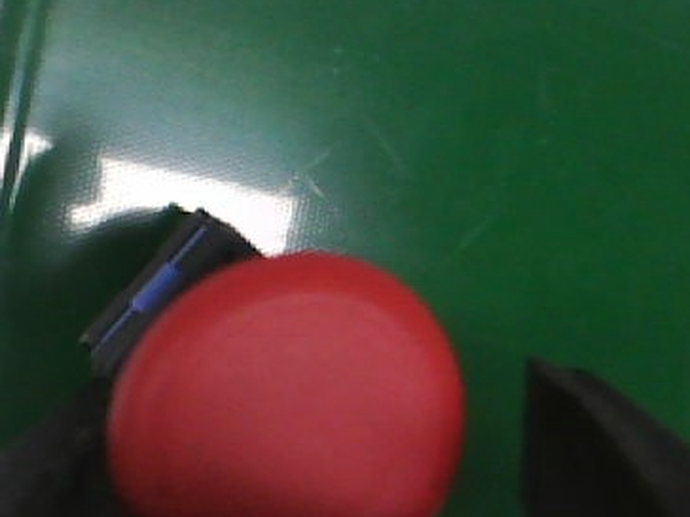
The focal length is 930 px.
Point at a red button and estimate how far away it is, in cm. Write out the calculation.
Position in the image: (289, 404)
Endpoints: (127, 510), (451, 348)
Span in the image = √((451 − 127)² + (510 − 348)²) = 362 px
Physical span ≈ 3.8 cm
Distance from the camera = focal length × physical span ÷ span in the image = 930 × 3.8 ÷ 362 = 9.8 cm
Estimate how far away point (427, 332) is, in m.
0.103
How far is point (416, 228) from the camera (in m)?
0.188
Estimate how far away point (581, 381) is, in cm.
11.0
